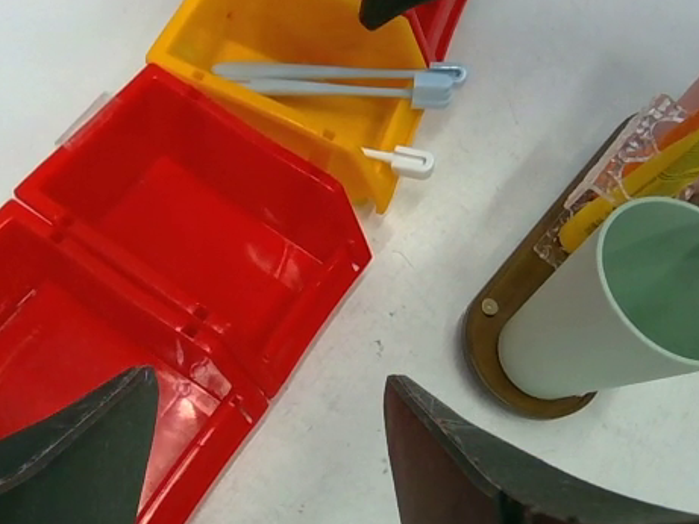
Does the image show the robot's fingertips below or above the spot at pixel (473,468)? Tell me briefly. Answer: In the image, the robot's fingertips are above the spot at pixel (473,468).
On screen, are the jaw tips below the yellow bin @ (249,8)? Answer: Yes.
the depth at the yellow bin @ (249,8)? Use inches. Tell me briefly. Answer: About 17.3 in from the camera.
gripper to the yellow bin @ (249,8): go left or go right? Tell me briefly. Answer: Hmm, left.
